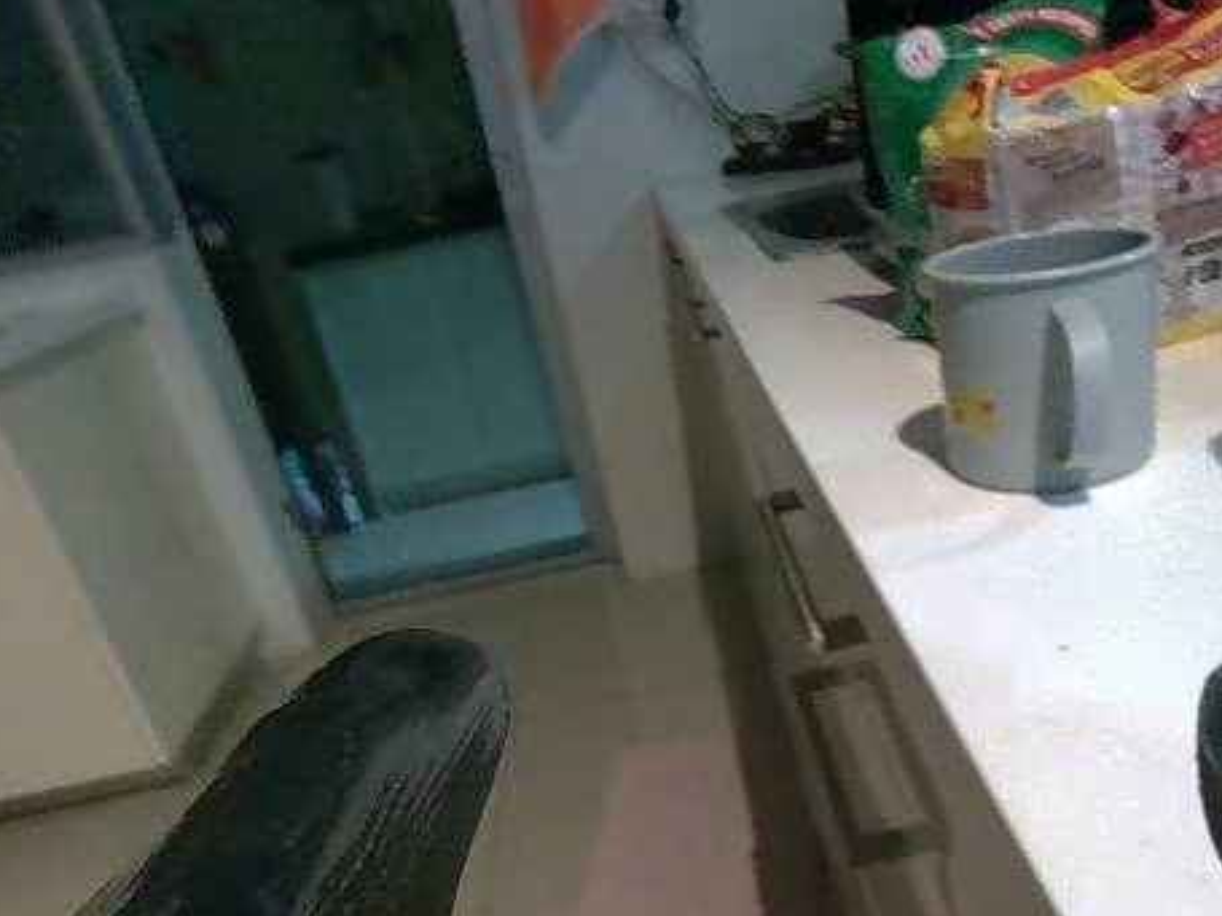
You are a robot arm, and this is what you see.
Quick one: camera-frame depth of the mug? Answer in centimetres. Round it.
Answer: 37 cm
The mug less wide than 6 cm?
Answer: no
